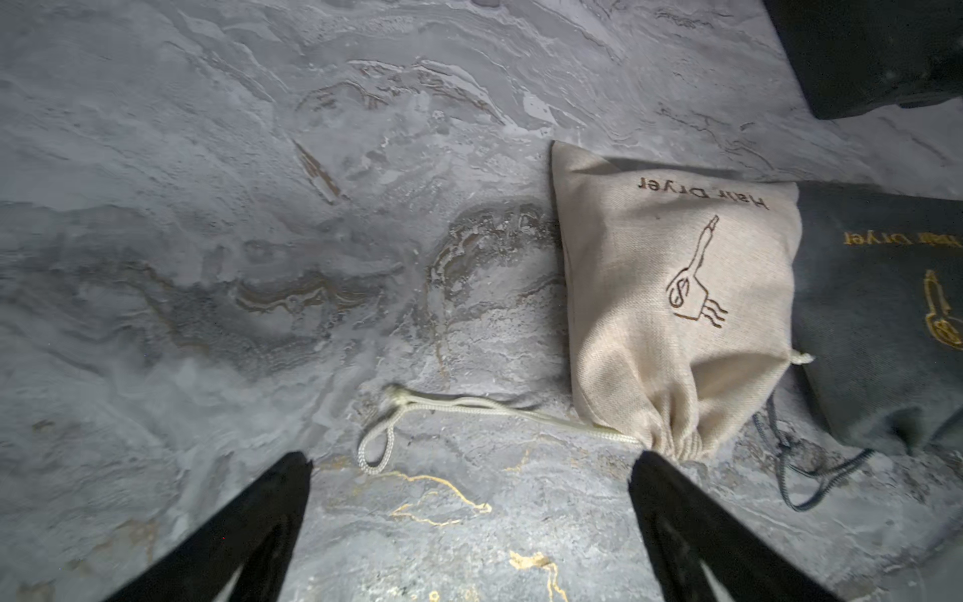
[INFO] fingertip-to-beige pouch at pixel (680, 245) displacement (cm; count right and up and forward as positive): [13, 1, 14]
